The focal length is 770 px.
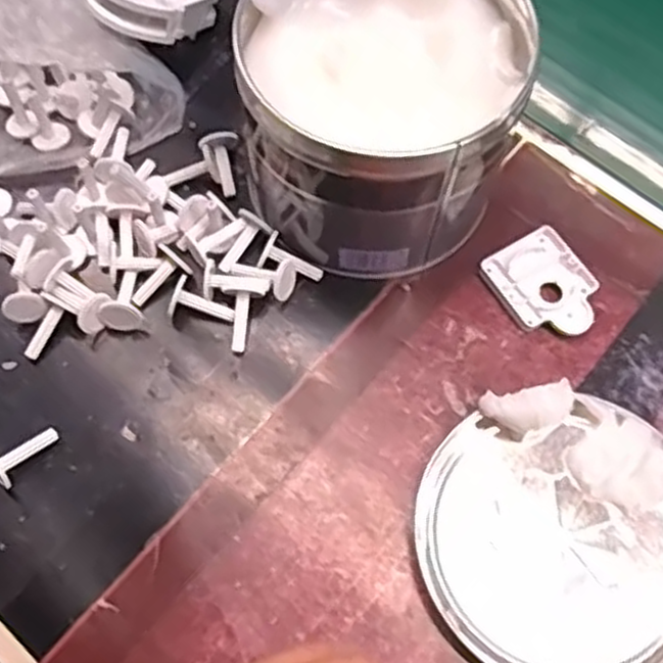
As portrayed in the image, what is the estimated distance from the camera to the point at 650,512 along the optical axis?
1.156ft

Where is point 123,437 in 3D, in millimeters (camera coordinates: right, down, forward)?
(-98, 50, 359)

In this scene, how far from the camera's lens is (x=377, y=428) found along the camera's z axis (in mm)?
366

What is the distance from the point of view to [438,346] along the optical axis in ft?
1.260

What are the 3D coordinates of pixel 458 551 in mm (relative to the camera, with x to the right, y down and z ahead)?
(56, 98, 343)

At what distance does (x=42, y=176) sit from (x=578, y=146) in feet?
0.958

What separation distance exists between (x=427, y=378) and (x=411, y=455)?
40 mm

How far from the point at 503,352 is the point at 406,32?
158 millimetres

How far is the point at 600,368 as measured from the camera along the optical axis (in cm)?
38.1

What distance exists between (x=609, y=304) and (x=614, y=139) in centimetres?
10.4

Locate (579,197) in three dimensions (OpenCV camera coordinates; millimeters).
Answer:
(131, -70, 418)

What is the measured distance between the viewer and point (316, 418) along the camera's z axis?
14.41 inches

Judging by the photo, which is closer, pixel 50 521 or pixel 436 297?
pixel 50 521

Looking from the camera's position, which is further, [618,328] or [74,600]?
[618,328]

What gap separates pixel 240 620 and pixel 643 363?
0.745 feet

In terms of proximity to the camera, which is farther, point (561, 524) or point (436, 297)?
point (436, 297)

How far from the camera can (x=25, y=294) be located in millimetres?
370

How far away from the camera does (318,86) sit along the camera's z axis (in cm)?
36.6

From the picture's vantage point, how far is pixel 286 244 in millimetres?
393

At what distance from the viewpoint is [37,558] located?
340 millimetres

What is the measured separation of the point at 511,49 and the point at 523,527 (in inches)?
8.55
